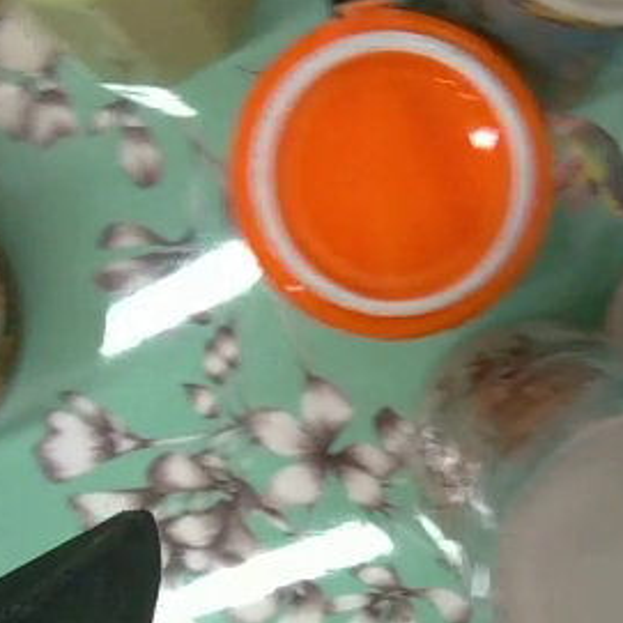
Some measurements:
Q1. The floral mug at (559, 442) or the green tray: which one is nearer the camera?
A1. The floral mug

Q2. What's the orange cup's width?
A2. 79 mm

